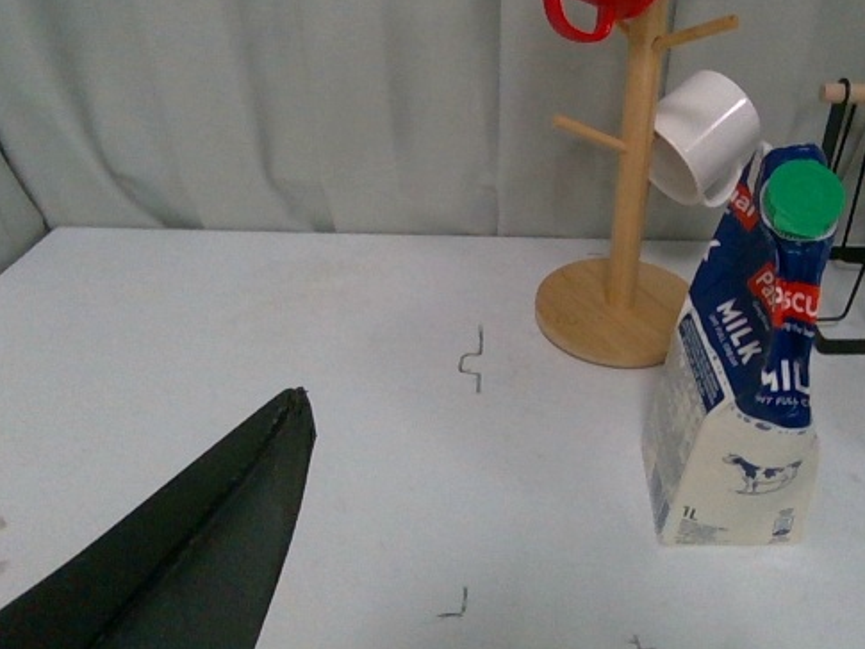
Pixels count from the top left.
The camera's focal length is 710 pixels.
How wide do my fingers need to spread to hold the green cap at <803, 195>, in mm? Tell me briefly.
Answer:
It measures about 30mm.
